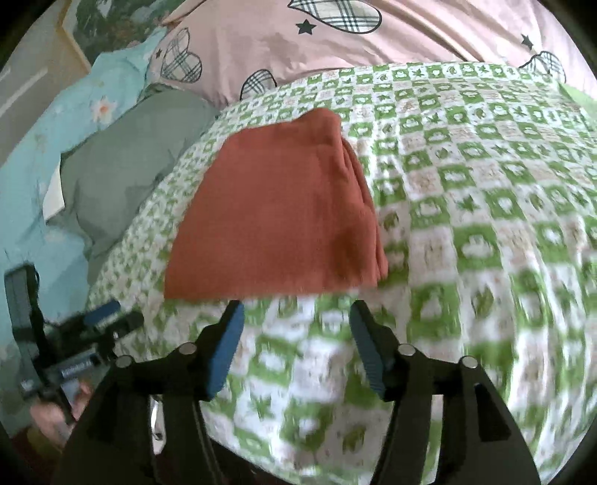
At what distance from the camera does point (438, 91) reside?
277 millimetres

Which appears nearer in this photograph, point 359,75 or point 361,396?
point 361,396

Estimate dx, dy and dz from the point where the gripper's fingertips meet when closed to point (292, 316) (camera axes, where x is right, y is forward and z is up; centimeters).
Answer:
(-0.4, 6.4, -2.5)

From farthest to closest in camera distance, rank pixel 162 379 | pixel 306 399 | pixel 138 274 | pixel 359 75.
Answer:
pixel 359 75, pixel 138 274, pixel 306 399, pixel 162 379

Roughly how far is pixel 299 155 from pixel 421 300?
0.211 meters

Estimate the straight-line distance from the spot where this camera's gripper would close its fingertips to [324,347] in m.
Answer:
0.062

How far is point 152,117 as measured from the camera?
1.622ft

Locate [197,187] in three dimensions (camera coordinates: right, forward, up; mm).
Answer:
(-196, 417, 115)

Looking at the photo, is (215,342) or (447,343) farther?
(447,343)

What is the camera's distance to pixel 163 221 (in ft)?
1.300

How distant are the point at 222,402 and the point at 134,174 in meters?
0.560

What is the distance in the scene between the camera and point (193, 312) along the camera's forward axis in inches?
9.04

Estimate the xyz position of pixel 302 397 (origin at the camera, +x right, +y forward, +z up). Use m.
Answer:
(0.005, 0.150, -0.118)

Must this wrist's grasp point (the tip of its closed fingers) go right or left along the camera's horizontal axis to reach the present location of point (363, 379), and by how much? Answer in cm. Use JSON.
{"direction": "right", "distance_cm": 4.6}

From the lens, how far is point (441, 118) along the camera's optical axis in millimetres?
261

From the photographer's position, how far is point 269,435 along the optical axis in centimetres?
13.9

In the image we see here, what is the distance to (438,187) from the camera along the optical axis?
0.654 ft

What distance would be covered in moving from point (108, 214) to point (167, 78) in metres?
0.509

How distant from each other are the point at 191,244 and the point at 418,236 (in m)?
0.240

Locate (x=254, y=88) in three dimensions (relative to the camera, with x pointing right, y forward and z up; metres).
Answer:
(-0.118, 0.539, 0.451)

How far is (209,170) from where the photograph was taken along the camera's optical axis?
34.9 centimetres

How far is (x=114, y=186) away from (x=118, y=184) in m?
0.012

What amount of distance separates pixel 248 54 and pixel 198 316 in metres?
0.615

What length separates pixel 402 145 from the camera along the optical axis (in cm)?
27.7

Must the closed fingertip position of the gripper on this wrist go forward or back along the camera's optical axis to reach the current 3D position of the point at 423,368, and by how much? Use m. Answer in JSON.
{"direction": "back", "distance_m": 0.067}

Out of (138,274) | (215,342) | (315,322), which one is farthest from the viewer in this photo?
(138,274)
